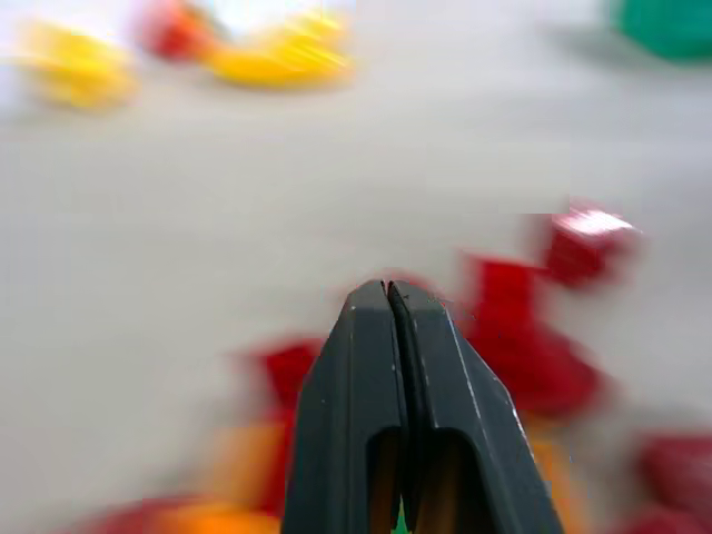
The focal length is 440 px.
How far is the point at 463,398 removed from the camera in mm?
61

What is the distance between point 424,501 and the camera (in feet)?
0.21

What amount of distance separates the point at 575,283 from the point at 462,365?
0.521 ft

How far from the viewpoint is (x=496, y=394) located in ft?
0.21

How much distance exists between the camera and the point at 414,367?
66mm

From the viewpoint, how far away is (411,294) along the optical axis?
0.09m

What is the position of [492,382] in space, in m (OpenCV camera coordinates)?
(0.020, 0.017, 0.066)

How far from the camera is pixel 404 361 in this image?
69mm

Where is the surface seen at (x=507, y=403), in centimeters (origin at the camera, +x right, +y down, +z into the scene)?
(2.2, 2.0, 6.4)

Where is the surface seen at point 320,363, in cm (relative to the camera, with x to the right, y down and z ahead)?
(-0.6, 1.5, 7.1)

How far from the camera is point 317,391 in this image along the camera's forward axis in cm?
6.5

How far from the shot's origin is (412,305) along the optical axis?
0.257 ft

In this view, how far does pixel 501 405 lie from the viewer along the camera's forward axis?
63 millimetres
